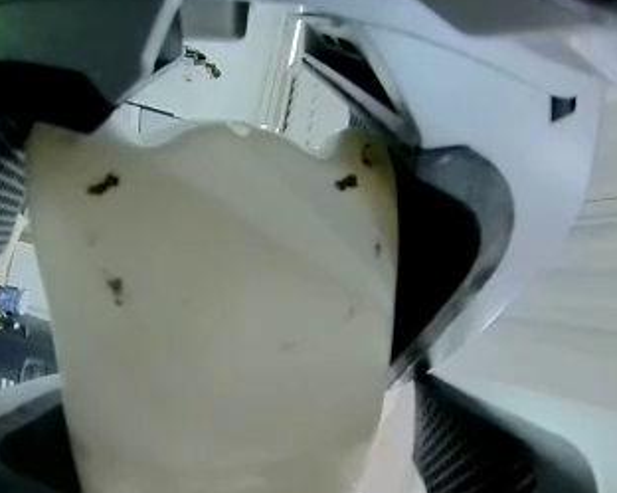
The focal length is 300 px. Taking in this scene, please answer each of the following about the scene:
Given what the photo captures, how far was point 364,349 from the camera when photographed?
0.267 ft

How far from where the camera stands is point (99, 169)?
0.188 feet

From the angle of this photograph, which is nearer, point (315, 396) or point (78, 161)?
point (78, 161)

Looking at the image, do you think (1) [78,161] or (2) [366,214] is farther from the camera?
(2) [366,214]

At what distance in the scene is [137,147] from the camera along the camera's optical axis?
0.198 feet

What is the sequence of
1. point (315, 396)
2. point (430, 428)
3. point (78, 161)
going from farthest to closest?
point (430, 428) > point (315, 396) > point (78, 161)

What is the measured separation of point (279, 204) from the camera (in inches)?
2.83

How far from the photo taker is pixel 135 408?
6.1cm

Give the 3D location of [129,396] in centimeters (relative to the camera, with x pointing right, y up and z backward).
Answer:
(-4.2, -3.8, -6.0)

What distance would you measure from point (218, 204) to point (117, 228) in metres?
0.024

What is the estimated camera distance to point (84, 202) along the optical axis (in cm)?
5.7

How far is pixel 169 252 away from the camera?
0.207 feet

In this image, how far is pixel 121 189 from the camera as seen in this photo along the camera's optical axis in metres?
0.059

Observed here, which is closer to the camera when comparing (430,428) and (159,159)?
(159,159)

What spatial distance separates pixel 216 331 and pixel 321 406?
3.6 cm

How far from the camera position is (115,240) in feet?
0.194

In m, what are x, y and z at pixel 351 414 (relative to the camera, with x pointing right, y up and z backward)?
(0.014, -0.048, -0.082)

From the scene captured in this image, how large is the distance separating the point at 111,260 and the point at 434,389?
11.3 cm

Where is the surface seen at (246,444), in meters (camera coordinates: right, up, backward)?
(-0.014, -0.052, -0.070)

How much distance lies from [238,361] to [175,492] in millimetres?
43

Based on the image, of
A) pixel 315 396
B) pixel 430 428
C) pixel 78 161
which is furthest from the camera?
pixel 430 428

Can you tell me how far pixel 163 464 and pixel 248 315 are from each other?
1.83 inches
